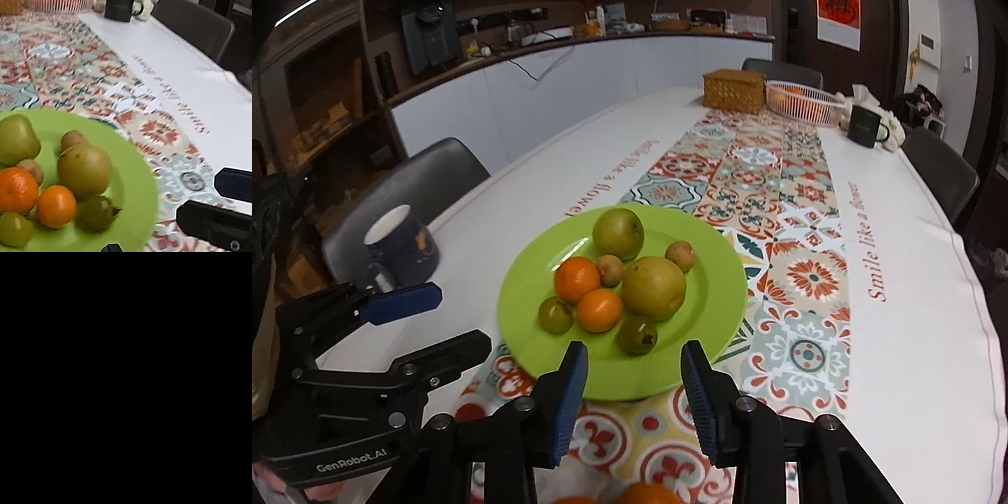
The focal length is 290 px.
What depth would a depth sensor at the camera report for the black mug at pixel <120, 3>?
Roughly 839 mm.
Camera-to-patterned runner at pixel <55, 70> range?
Roughly 483 mm.
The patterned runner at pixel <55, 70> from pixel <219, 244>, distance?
Roughly 418 mm.
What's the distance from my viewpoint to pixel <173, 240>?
Roughly 256 mm.
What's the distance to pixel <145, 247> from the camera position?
Roughly 241 mm.
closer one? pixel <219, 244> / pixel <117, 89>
Pixel <219, 244>.
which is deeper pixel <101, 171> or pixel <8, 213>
Pixel <101, 171>.
